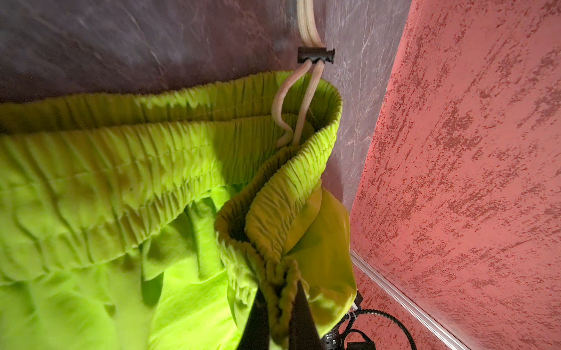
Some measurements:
Prompt: Could you estimate how far the drawstring at <306, 24> is from the camera? I need it in inches.
Response: 5.2 in

Prompt: What's the distance from my viewpoint to pixel <255, 314>? I need it in inches.
Response: 2.7 in

Prompt: Camera distance of the waistband at <181, 145>? I need it in inches.
Response: 3.6 in

Prompt: Tell me the distance from the viewpoint to pixel <170, 31>. I need it in inches.
Response: 3.3 in

Prompt: How much more distant than pixel <280, 46> is pixel <408, 216>? I need it in inches.
Response: 14.6 in

Prompt: Are the camera and pixel <178, 135> separated by more than 1.6 in?
Response: yes

